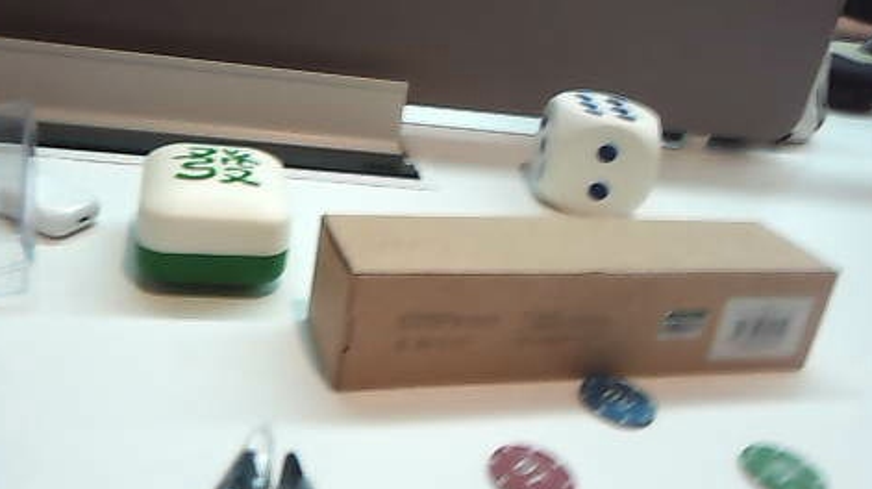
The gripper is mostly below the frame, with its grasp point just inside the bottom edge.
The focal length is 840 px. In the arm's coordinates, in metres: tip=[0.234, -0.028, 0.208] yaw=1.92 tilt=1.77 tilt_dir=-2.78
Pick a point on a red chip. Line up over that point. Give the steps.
Red chip: at (523, 471)
Spot straight below the gripper: below the image
Gap right in the image: about 0.107 m
Gap up in the image: about 0.239 m
Image right, in the arm's axes = (cos(yaw), sin(yaw)) = (cos(1.92), sin(1.92)) = (-0.342, 0.940)
Image up, in the arm's axes = (-sin(yaw), cos(yaw)) = (-0.940, -0.342)
Move = gap right * image right + gap up * image up = 0.107 * (-0.342, 0.940) + 0.239 * (-0.940, -0.342) = (-0.261, 0.019) m
Goal = tip + move = (0.234, -0.028) + (-0.261, 0.019) = (-0.027, -0.009) m
Length of the move = sqrt((-0.261)^2 + 0.019^2) = 0.262 m
Lined up before the move (within 0.02 m)? 0.262 >= 0.02, so no
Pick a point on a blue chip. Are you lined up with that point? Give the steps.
Blue chip: at (624, 406)
Spot straight below the gripper: below the image
Gap right in the image: about 0.171 m
Gap up in the image: about 0.296 m
Image right, in the arm's axes = (cos(yaw), sin(yaw)) = (cos(1.92), sin(1.92)) = (-0.342, 0.940)
Image up, in the arm's axes = (-sin(yaw), cos(yaw)) = (-0.940, -0.342)
Move = gap right * image right + gap up * image up = 0.171 * (-0.342, 0.940) + 0.296 * (-0.940, -0.342) = (-0.337, 0.060) m
Goal = tip + move = (0.234, -0.028) + (-0.337, 0.060) = (-0.103, 0.032) m
Length of the move = sqrt((-0.337)^2 + 0.060^2) = 0.342 m
Lined up (within 0.02 m)? 0.342 >= 0.02, so no
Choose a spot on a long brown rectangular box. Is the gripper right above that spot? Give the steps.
Long brown rectangular box: at (424, 300)
Spot straight below the gripper: below the image
Gap right in the image: about 0.059 m
Gap up in the image: about 0.288 m
Image right, in the arm's axes = (cos(yaw), sin(yaw)) = (cos(1.92), sin(1.92)) = (-0.342, 0.940)
Image up, in the arm's axes = (-sin(yaw), cos(yaw)) = (-0.940, -0.342)
Move = gap right * image right + gap up * image up = 0.059 * (-0.342, 0.940) + 0.288 * (-0.940, -0.342) = (-0.291, -0.043) m
Goal = tip + move = (0.234, -0.028) + (-0.291, -0.043) = (-0.057, -0.071) m
Length of the move = sqrt((-0.291)^2 + (-0.043)^2) = 0.294 m
Lined up (within 0.02 m)? 0.294 >= 0.02, so no
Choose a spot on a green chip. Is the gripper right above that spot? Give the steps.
Green chip: at (772, 467)
Spot straight below the gripper: below the image
Gap right in the image: about 0.234 m
Gap up in the image: about 0.264 m
Image right, in the arm's axes = (cos(yaw), sin(yaw)) = (cos(1.92), sin(1.92)) = (-0.342, 0.940)
Image up, in the arm's axes = (-sin(yaw), cos(yaw)) = (-0.940, -0.342)
Move = gap right * image right + gap up * image up = 0.234 * (-0.342, 0.940) + 0.264 * (-0.940, -0.342) = (-0.328, 0.130) m
Goal = tip + move = (0.234, -0.028) + (-0.328, 0.130) = (-0.094, 0.102) m
Length of the move = sqrt((-0.328)^2 + 0.130^2) = 0.353 m
Lined up (within 0.02 m)? 0.353 >= 0.02, so no
